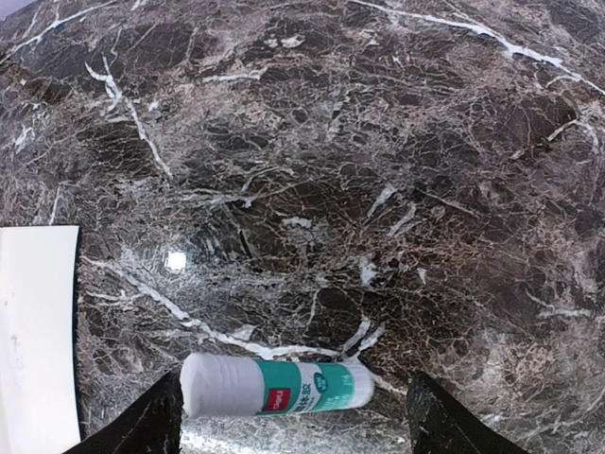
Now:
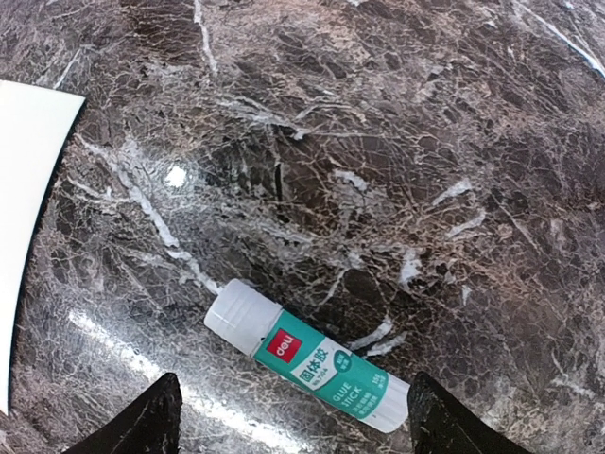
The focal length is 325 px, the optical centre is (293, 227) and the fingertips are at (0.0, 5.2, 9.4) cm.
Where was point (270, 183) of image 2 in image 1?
[239, 247]
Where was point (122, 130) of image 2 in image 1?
[117, 243]
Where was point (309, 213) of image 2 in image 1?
[275, 259]
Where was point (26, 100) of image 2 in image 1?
[29, 241]
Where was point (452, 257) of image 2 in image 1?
[399, 251]
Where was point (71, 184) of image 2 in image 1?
[91, 297]
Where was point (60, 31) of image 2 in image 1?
[37, 175]
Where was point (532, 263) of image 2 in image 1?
[474, 227]
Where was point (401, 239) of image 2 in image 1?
[352, 253]
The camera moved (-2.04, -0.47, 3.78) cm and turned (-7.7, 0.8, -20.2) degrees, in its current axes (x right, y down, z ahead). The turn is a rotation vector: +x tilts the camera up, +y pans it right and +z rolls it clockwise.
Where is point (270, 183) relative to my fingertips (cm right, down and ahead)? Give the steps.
Match in image 1: (239, 247)
Lens distortion: small
With the camera's turn undone = (239, 247) rotated by (7.7, -0.8, 20.2) degrees = (238, 183)
Disparity in x = 238 - 270 = -32 px
Pixels from centre = 238 - 293 = -55 px
Depth = (focal length * move right - pixels from centre * move ahead) / disparity = (325 * (-2.04) - (-55) * 3.78) / (-32) = (-663 - (-207.9)) / (-32) = -455.1 / (-32) = 14.2 cm
Right of the camera = (x - centre x) * depth / focal length = (270 - 293) * 14.2 / 325 = -1.0 cm
Down from the camera = (y - centre y) * depth / focal length = (183 - 227) * 14.2 / 325 = -1.9 cm
Offset = (right, down, depth) - fingertips = (-1.0, -1.9, 14.2) - (0.0, 5.2, 9.4) = (-1.0, -7.1, 4.8) cm
Between the fingers? no
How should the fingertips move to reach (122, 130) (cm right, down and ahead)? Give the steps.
Match in image 1: (117, 243)
Lens distortion: too large to triangulate
Depth ~ 14.9 cm
Right of the camera ~ -9.0 cm
Down from the camera ~ -5.1 cm
Offset = (right, down, depth) - fingertips = (-9.0, -5.1, 14.9) - (0.0, 5.2, 9.4) = (-9.0, -10.3, 5.5) cm
Between the fingers? no
